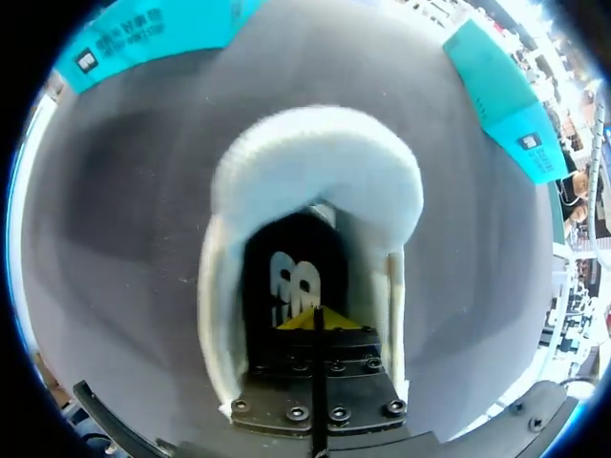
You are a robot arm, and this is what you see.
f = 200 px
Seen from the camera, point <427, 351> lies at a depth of 17.2 centimetres.
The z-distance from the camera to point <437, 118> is 19.9 centimetres.
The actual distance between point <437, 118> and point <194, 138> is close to 28.0 centimetres.
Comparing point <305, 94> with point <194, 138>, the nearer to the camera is point <194, 138>.
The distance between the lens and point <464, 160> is 20.4 centimetres.
